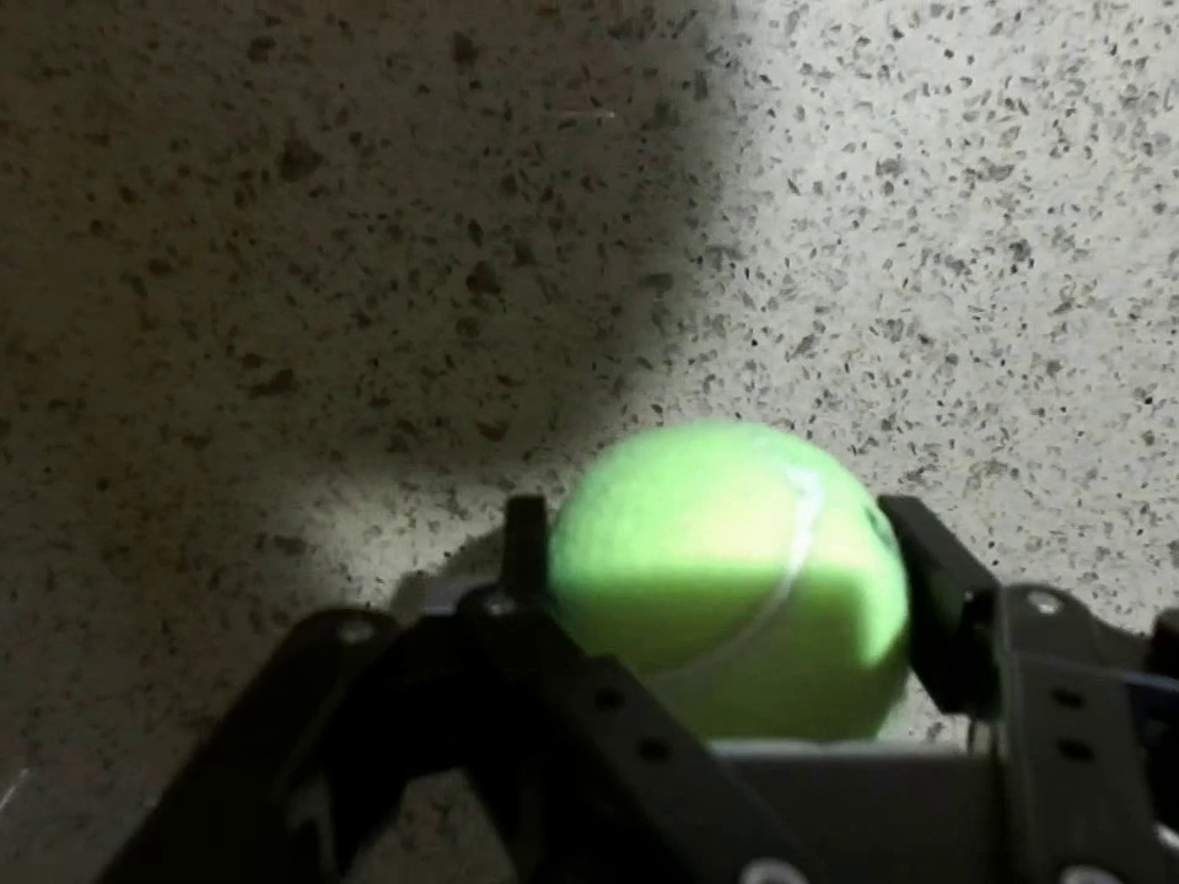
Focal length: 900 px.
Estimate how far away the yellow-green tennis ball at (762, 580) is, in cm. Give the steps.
Real size ≈ 5.6 cm
Edge pixels: (550, 578), (905, 582)
Size in the image = √((905 − 550)² + (582 − 578)²) = 355 px
Distance from the camera = focal length × real size / size in the image = 900 × 5.6 / 355 = 14.2 cm
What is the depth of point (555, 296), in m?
0.264
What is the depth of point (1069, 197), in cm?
26.8
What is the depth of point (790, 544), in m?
0.136
